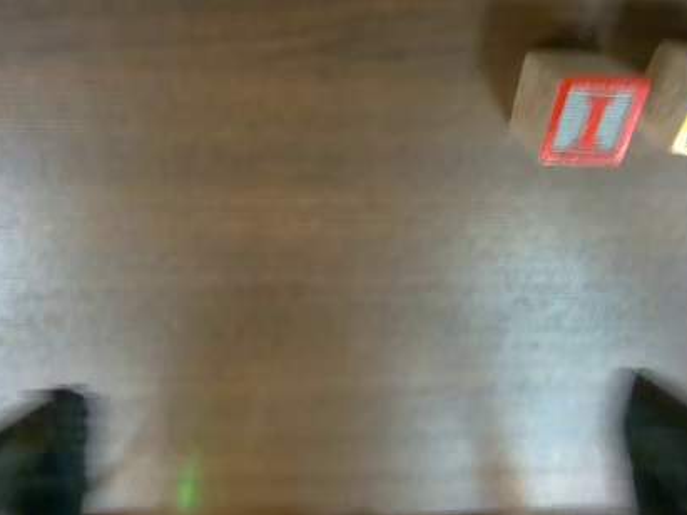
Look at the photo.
In the camera picture, the jaws need to travel toward the cube at (580, 94) by going up.
Aligning the TCP with the cube at (580, 94) requires a shift to the right.
The fingertips would draw even with the cube at (580, 94) after a forward move of 0.101m.
